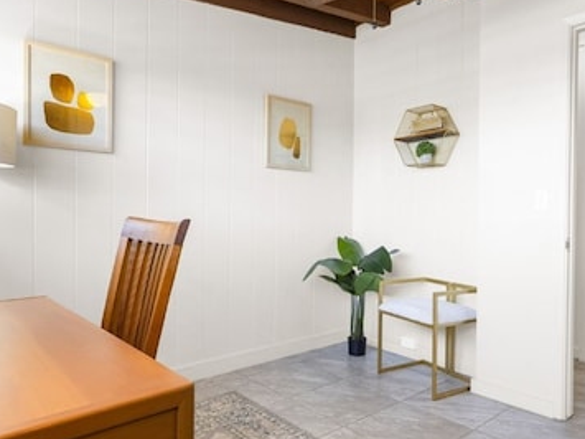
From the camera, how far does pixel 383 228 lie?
3673 millimetres

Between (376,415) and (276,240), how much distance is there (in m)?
1.50

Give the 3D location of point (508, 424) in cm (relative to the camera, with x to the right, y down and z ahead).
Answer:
(115, 109, 233)

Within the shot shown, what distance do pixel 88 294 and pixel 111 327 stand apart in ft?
4.16

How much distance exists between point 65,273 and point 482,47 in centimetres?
280

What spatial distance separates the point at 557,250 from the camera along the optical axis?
235cm

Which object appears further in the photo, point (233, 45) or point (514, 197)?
point (233, 45)

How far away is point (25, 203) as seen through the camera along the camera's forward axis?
2594mm

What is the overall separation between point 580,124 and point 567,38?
1.31m

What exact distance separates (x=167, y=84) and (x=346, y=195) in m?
1.68

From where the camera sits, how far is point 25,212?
2595mm

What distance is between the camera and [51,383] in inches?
34.2

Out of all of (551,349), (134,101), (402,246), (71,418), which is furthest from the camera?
(402,246)

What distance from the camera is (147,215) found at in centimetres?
297

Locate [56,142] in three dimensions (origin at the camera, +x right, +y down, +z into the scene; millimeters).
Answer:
(-1297, -425, 2672)

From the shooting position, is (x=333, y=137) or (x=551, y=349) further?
(x=333, y=137)

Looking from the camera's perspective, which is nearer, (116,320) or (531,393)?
(116,320)

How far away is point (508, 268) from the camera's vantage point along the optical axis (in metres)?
2.60

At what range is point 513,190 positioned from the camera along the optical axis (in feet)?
8.42

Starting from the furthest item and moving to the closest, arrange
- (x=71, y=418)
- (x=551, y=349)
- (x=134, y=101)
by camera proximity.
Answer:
(x=134, y=101)
(x=551, y=349)
(x=71, y=418)

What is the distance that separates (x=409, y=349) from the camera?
134 inches

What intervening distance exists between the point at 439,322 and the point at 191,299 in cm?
162

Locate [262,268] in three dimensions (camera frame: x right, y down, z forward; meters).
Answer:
(-0.21, 0.37, 3.47)
